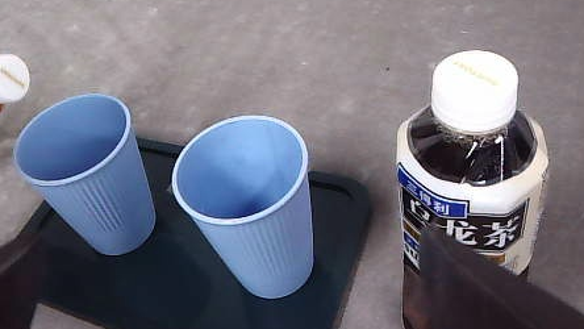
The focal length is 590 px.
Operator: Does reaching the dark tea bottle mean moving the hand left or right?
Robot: Right.
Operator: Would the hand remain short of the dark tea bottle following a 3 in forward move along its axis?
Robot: Yes.
